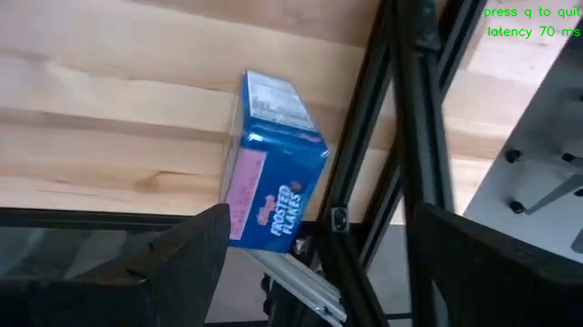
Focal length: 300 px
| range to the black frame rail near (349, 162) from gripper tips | 0.18 meters |
